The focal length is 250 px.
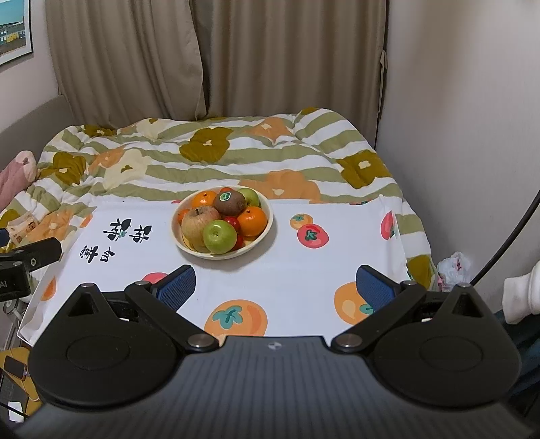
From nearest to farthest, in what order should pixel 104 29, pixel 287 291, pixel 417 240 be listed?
pixel 287 291
pixel 417 240
pixel 104 29

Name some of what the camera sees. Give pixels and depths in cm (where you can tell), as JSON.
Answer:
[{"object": "striped floral quilt", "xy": [219, 152], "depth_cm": 103.9}, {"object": "yellowish apple", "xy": [197, 221], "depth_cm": 40.6}, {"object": "white sleeve", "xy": [521, 293]}, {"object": "sticker", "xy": [225, 196], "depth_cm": 44.1}, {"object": "green apple", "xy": [219, 236], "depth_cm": 37.5}, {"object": "cream bowl", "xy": [268, 221], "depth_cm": 46.1}]

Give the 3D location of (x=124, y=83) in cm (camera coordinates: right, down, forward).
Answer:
(-93.2, -77.8, 124.1)

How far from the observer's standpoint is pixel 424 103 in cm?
89.2

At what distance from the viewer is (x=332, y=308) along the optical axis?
0.353 metres

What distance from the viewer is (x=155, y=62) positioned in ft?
3.796

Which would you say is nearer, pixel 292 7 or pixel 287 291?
pixel 287 291

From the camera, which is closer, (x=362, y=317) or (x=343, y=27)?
(x=362, y=317)

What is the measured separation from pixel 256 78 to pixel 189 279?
4.724ft

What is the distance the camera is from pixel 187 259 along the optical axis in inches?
16.81

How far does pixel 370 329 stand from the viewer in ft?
0.200

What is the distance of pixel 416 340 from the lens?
50 mm

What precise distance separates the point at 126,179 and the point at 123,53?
857mm

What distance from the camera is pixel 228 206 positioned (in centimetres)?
43.5

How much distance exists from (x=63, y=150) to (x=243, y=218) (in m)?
1.316

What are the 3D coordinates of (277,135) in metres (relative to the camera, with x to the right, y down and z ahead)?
(0.021, -0.355, 1.200)

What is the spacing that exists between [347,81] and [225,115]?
759 mm

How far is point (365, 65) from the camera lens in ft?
4.011
